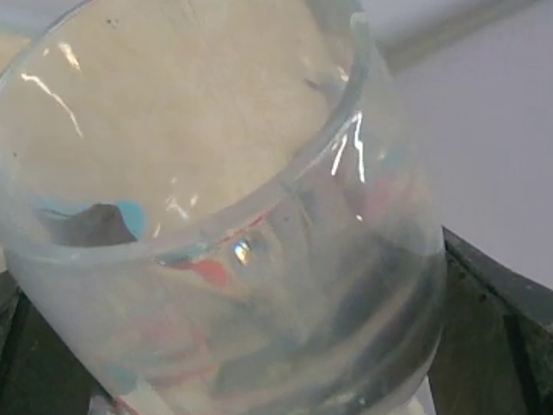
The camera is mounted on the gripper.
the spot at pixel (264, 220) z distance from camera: 8.2 cm.
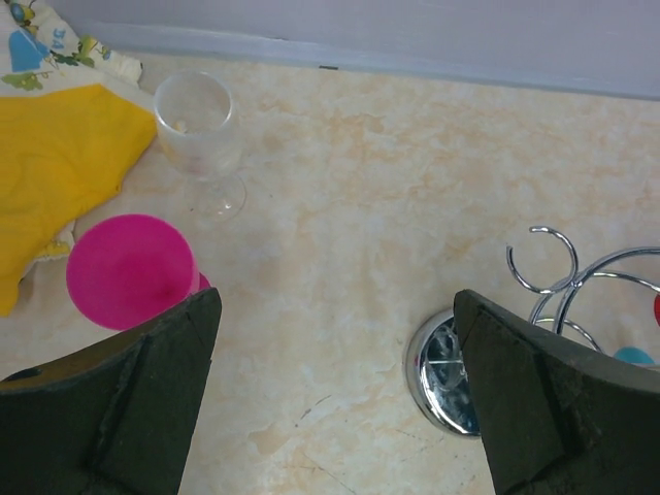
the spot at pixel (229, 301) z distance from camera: 44.1 cm.
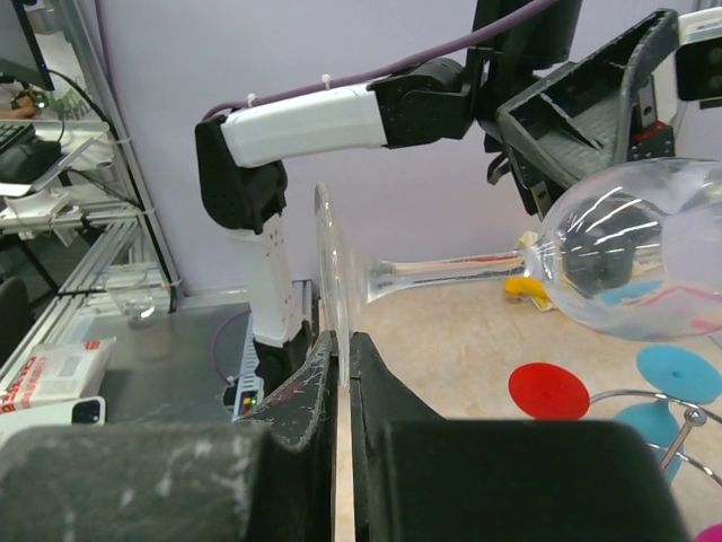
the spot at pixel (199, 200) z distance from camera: 86.1 cm.
